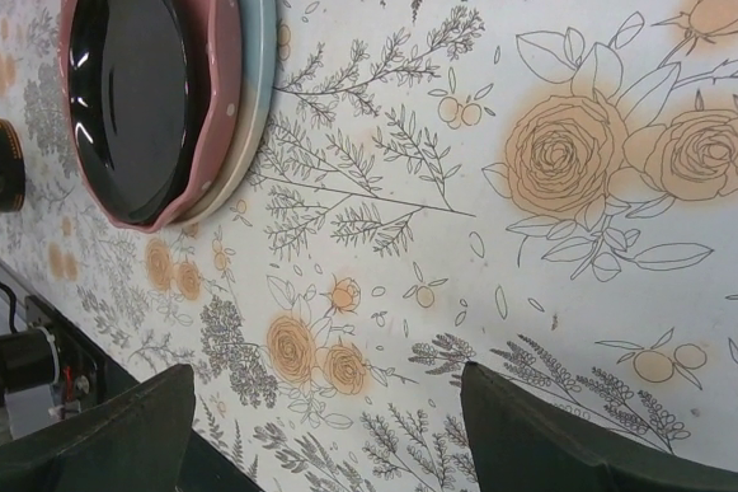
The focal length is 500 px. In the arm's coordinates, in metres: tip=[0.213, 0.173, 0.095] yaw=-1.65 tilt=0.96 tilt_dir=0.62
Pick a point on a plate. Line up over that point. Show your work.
Plate: pixel (262, 38)
Going straight down, the gripper lands at: (464, 328)
Offset right in the picture: about -0.106 m
Offset up in the picture: about 0.131 m
Picture right, in the arm's axes = (cos(yaw), sin(yaw)) = (cos(-1.65), sin(-1.65)) = (-0.079, -0.997)
Picture up, in the arm's axes = (-sin(yaw), cos(yaw)) = (0.997, -0.079)
Move = offset right * picture right + offset up * picture up = -0.106 * (-0.079, -0.997) + 0.131 * (0.997, -0.079) = (0.139, 0.095) m
Goal = tip + move = (0.213, 0.173) + (0.139, 0.095) = (0.352, 0.268) m
Distance to move = sqrt(0.139^2 + 0.095^2) = 0.168 m
Lined up already (within 0.02 m)? 0.168 >= 0.02, so no
